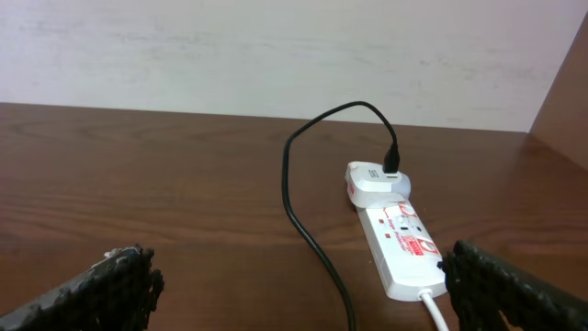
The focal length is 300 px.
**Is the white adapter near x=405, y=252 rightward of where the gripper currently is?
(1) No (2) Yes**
2

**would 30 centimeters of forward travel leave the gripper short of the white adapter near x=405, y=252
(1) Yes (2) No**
2

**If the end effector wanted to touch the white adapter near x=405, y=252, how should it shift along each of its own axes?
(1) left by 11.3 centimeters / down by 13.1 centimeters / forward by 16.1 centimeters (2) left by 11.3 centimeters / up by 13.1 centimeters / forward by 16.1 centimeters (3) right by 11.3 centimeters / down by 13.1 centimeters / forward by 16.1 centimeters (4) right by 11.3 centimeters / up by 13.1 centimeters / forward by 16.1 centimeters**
3

